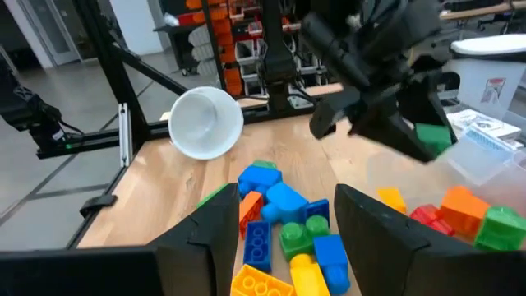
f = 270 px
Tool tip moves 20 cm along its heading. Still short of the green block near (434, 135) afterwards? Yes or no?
No.
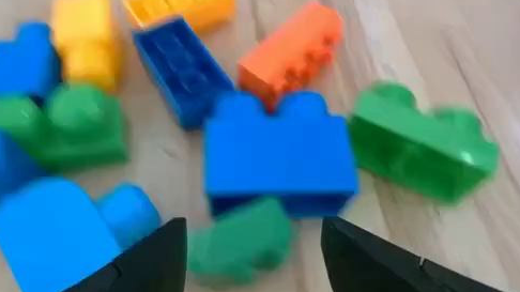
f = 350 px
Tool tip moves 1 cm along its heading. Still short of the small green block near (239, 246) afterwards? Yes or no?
Yes.
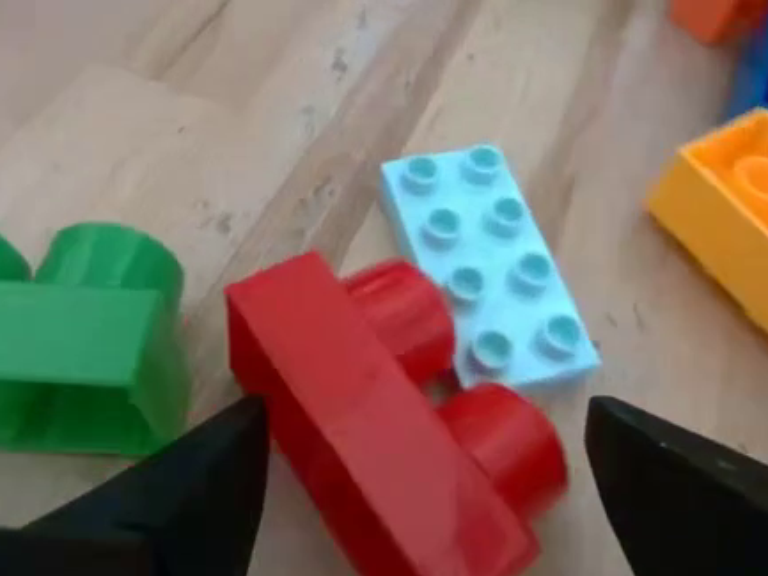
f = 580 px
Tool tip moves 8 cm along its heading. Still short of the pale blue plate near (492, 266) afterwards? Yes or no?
No.
